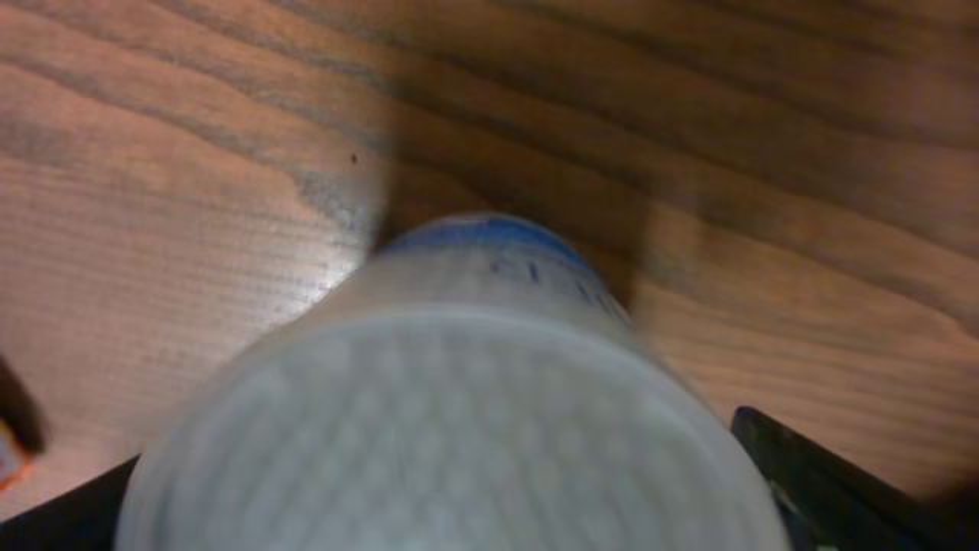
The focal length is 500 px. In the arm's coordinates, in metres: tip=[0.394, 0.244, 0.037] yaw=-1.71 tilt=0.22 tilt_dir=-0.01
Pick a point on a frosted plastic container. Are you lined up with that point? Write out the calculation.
Frosted plastic container: at (456, 415)
Where the gripper would land: (489, 364)
Gap right in the image ≈ -0.002 m
Gap up in the image ≈ 0.027 m, after correcting for the viewing angle (in raw pixels, the point is below the landing spot)
Image right, in the arm's axes = (cos(yaw), sin(yaw)) = (cos(-1.71), sin(-1.71)) = (-0.139, -0.990)
Image up, in the arm's axes = (-sin(yaw), cos(yaw)) = (0.990, -0.139)
Move = gap right * image right + gap up * image up = -0.002 * (-0.139, -0.990) + 0.027 * (0.990, -0.139) = (0.027, -0.002) m
Goal = tip + move = (0.394, 0.244) + (0.027, -0.002) = (0.421, 0.242) m
Distance to move = sqrt(0.027^2 + (-0.002)^2) = 0.027 m
Lined up (within 0.02 m)? 0.027 >= 0.02, so no
